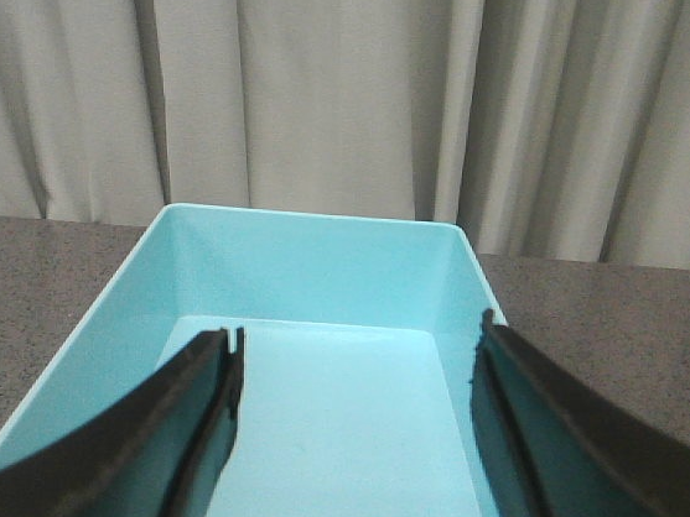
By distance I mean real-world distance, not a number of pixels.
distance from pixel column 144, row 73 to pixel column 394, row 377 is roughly 40 centimeters
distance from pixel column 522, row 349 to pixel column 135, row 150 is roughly 60 centimeters
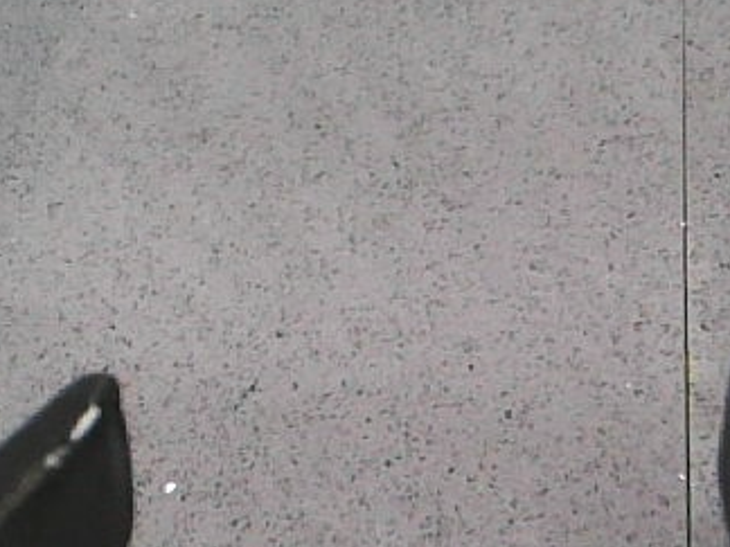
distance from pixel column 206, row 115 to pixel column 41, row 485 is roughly 43 centimeters
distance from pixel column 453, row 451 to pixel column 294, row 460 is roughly 6 centimeters
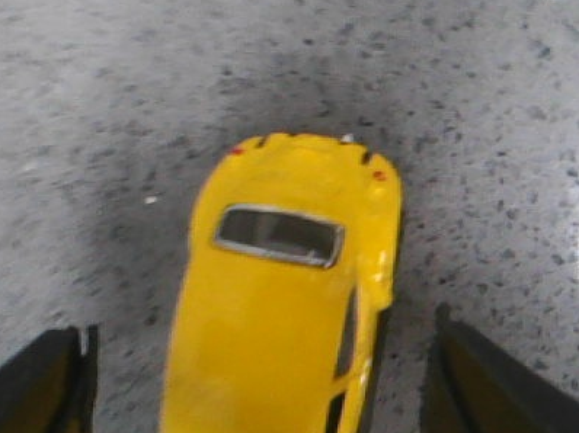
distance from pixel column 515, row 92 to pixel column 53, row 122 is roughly 12 centimeters
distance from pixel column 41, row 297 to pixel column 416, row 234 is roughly 10 centimeters
